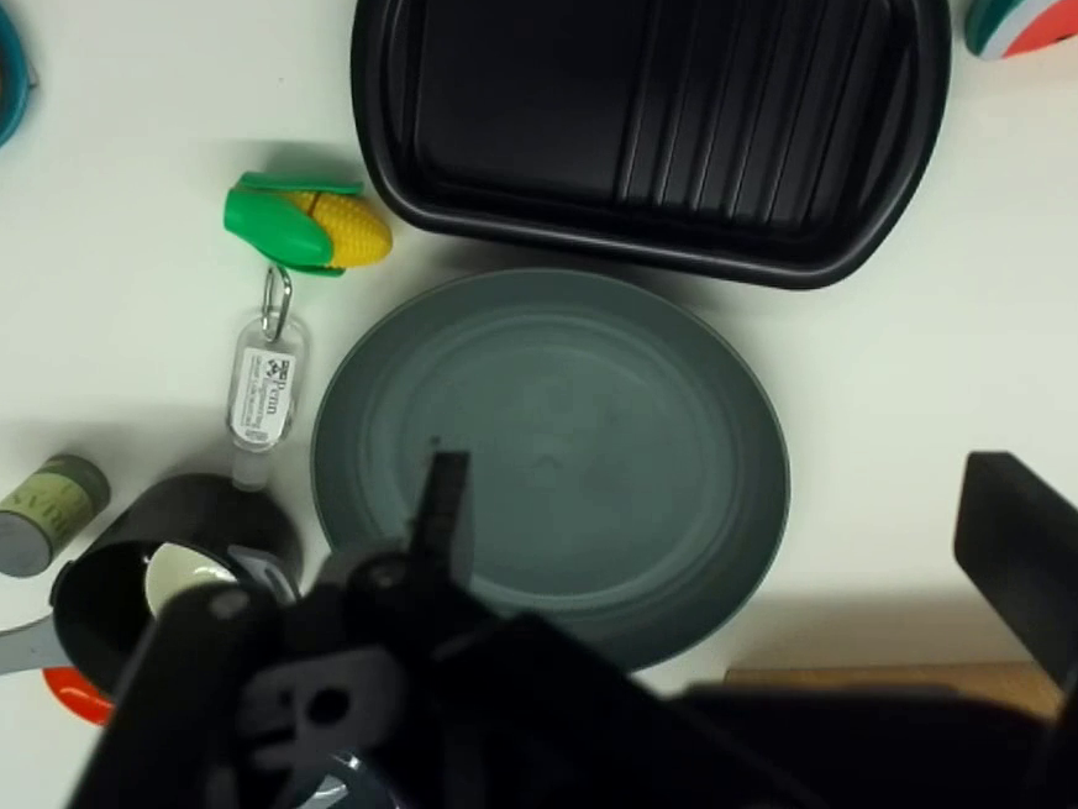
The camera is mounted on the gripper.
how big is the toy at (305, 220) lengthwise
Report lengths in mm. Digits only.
78

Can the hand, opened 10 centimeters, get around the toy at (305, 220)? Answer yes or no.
yes

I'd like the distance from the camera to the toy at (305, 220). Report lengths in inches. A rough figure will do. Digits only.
17

